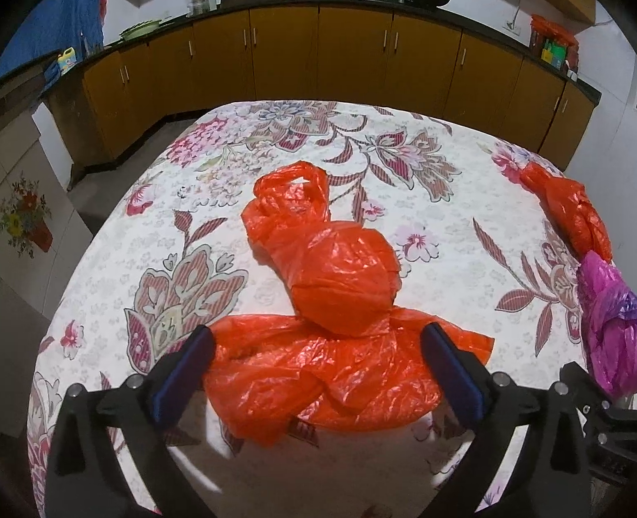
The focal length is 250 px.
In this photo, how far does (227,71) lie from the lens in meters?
1.129

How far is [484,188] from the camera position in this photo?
18.2 centimetres

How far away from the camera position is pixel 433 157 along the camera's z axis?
0.204 metres

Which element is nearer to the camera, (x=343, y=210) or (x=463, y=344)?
(x=463, y=344)

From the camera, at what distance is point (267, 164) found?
7.48 inches

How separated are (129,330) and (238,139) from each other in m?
0.191

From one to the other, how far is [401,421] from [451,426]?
1.42 inches

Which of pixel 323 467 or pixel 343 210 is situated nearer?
pixel 323 467

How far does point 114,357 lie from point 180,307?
5.3 cm

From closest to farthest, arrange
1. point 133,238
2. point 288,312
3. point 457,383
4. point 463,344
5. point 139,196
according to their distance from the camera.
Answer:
1. point 457,383
2. point 463,344
3. point 288,312
4. point 133,238
5. point 139,196

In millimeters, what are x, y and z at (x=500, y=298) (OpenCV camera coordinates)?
(109, 24, 122)

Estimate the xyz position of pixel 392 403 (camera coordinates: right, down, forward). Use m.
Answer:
(0.026, 0.052, 0.077)

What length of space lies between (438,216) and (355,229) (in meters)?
0.091

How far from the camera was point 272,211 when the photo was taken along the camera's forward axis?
123 millimetres

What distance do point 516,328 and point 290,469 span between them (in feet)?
0.458

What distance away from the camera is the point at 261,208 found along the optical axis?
0.125 m

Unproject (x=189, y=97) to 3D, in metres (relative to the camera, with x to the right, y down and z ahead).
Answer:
(-0.861, -1.083, 1.270)

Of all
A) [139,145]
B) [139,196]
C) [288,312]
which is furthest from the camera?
[139,145]

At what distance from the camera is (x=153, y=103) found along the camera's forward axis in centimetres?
120.8

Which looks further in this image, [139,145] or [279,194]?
[139,145]

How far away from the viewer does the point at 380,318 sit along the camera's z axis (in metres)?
0.088

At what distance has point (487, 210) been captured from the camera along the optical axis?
16.6 centimetres

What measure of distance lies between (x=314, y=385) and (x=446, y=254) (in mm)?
110
